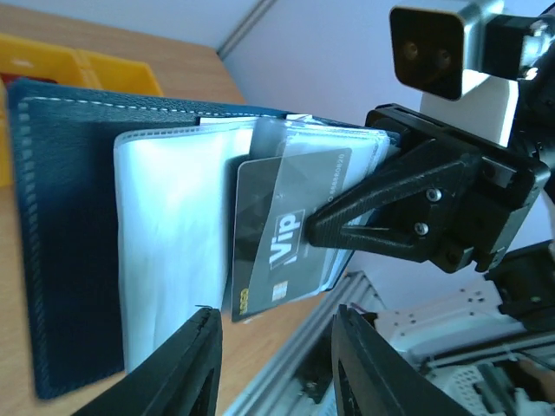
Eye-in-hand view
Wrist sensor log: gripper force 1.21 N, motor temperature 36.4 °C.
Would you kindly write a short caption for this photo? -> A black robotic gripper reaches for a grey card in an open wallet-like holder.
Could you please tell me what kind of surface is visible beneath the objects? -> A brown, wood-like tabletop.
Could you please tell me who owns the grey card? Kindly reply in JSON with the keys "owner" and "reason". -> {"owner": null, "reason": "The photo does not show who owns the card, so I cannot tell."}
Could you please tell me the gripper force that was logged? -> 1.21 N
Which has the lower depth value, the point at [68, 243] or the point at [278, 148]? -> The point at [68, 243] is nearer the lens.
